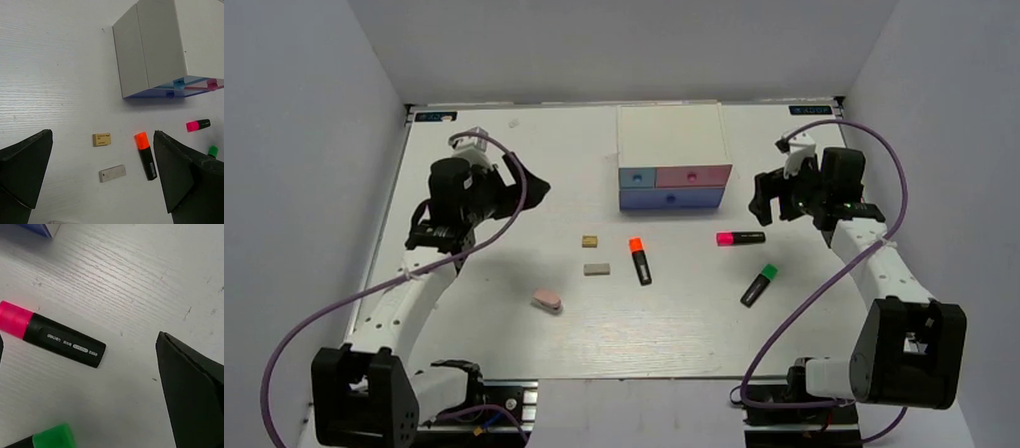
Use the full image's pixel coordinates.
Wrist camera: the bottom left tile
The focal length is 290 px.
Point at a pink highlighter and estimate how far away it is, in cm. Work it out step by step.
Location: (49, 334)
Edges: (43, 347), (54, 321)
Size in the image = sqrt((54 - 43)**2 + (347 - 321)**2) = 28 px
Physical size ~ 2.6 cm
Distance from the camera = focal length * physical size / size in the image = 290 * 2.6 / 28 = 26.9 cm
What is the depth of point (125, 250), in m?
0.277
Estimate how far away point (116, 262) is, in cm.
27.7
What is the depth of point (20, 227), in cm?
28.1
